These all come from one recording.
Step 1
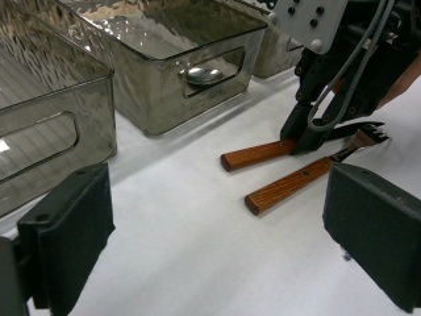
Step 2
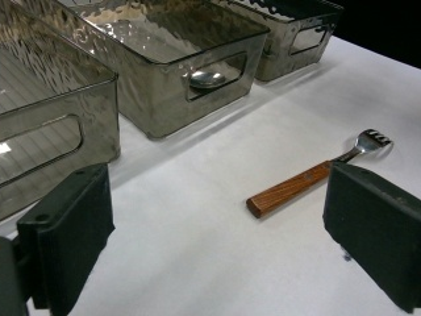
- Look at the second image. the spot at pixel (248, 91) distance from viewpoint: 33.7cm.
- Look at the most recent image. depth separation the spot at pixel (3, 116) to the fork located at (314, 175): 10.6cm.
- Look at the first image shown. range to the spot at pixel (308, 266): 19.5cm.
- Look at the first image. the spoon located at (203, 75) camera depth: 32.9cm.
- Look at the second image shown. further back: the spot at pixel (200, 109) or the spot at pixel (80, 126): The spot at pixel (200, 109).
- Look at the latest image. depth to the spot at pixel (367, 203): 7.9cm.
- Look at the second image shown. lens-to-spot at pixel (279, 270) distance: 19.2cm.
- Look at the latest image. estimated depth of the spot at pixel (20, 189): 17.8cm.
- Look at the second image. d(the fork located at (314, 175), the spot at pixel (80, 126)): 19.0cm.
